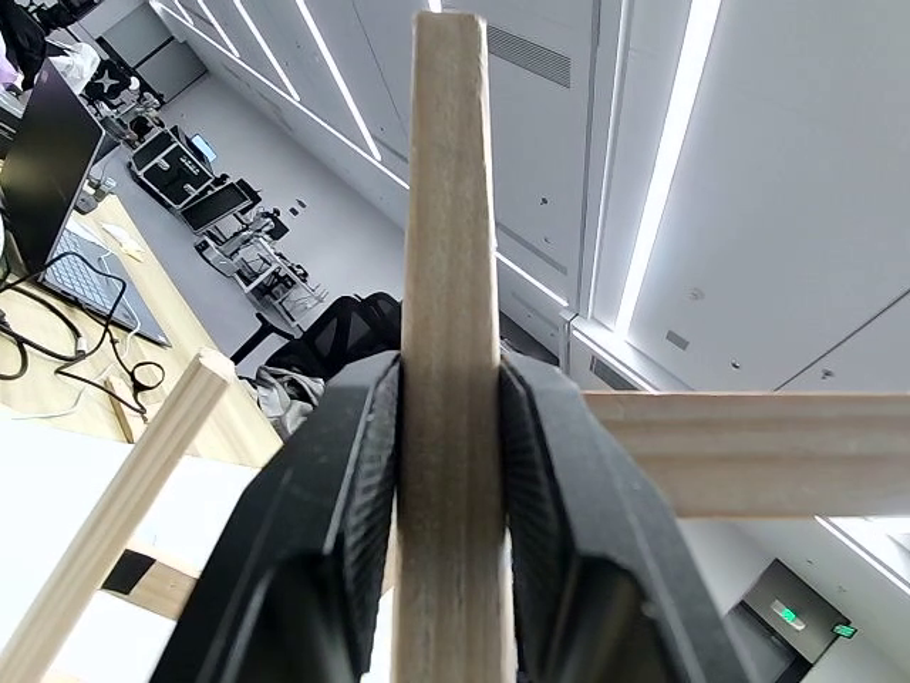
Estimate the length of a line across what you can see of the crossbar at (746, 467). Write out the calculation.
Physical span ≈ 3.3 cm
Endpoints: (746, 518), (747, 393)
Span in the image = sqrt((747 - 746)^2 + (518 - 393)^2) = 125 px
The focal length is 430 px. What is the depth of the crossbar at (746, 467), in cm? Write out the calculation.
Distance from the camera = focal length * physical span / span in the image = 430 * 3.3 / 125 = 11.4 cm
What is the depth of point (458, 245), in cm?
10.4
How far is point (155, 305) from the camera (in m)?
0.97
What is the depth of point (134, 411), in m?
0.58
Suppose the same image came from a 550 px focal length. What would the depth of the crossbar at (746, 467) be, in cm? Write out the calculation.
Distance from the camera = focal length * physical span / span in the image = 550 * 3.3 / 125 = 14.5 cm
